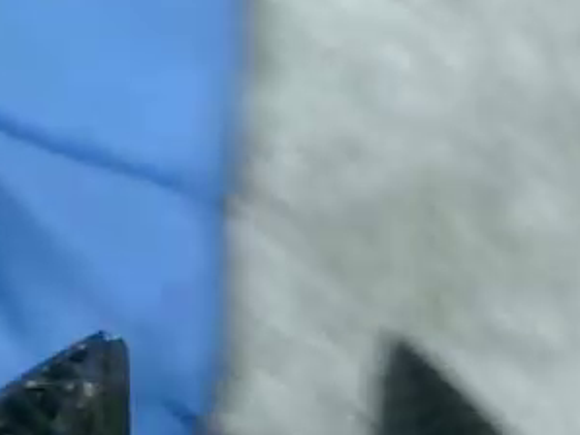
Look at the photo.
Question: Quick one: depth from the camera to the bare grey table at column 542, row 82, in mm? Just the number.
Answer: 144

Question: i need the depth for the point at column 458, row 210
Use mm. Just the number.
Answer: 154

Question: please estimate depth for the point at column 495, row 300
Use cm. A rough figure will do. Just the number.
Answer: 16

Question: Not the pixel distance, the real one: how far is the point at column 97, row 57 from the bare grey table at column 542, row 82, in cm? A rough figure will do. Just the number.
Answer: 7

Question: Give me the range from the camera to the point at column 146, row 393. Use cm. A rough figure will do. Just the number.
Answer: 17

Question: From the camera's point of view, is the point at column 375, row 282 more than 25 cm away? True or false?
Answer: False

